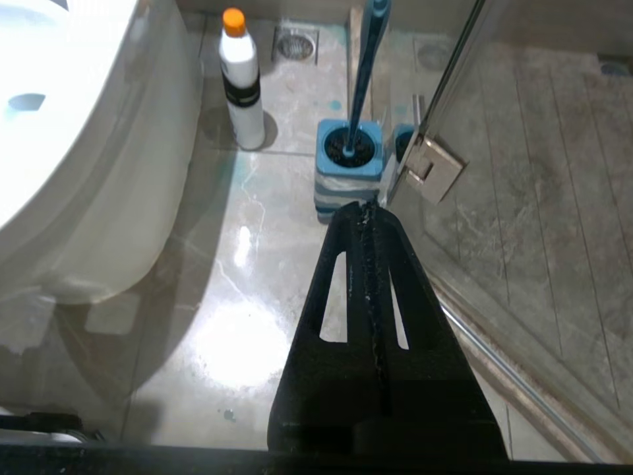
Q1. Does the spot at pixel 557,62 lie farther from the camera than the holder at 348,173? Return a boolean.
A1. False

